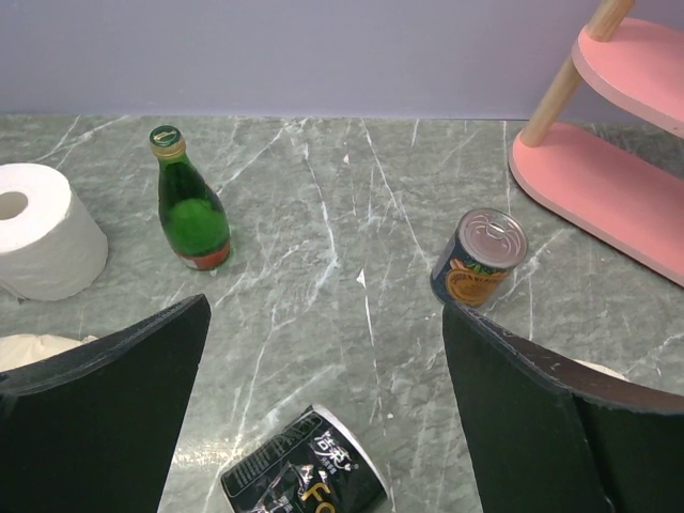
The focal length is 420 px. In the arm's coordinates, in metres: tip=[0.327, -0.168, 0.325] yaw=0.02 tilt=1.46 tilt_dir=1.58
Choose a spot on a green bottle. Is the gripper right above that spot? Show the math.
Green bottle: at (193, 219)
Spot straight below the gripper: (297, 432)
Error right in the image ≈ -0.117 m
Error up in the image ≈ 0.193 m
Image right, in the arm's axes = (cos(yaw), sin(yaw)) = (cos(0.02), sin(0.02)) = (1.000, 0.020)
Image up, in the arm's axes = (-sin(yaw), cos(yaw)) = (-0.020, 1.000)
Move = error right · image right + error up · image up = -0.117 · (1.000, 0.020) + 0.193 · (-0.020, 1.000) = (-0.121, 0.191) m
New position = tip + move = (0.327, -0.168) + (-0.121, 0.191) = (0.206, 0.023) m
Length of the move = √((-0.121)² + 0.191²) = 0.226 m
Lined up (within 0.02 m)? 0.226 ≥ 0.02, so no
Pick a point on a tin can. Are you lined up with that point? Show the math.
Tin can: at (487, 245)
Spot straight below the gripper: (297, 432)
Error right in the image ≈ 0.179 m
Error up in the image ≈ 0.179 m
Image right, in the arm's axes = (cos(yaw), sin(yaw)) = (cos(0.02), sin(0.02)) = (1.000, 0.020)
Image up, in the arm's axes = (-sin(yaw), cos(yaw)) = (-0.020, 1.000)
Move = error right · image right + error up · image up = 0.179 · (1.000, 0.020) + 0.179 · (-0.020, 1.000) = (0.175, 0.183) m
New position = tip + move = (0.327, -0.168) + (0.175, 0.183) = (0.502, 0.015) m
Length of the move = √(0.175² + 0.183²) = 0.253 m
Lined up (within 0.02 m)? 0.253 ≥ 0.02, so no
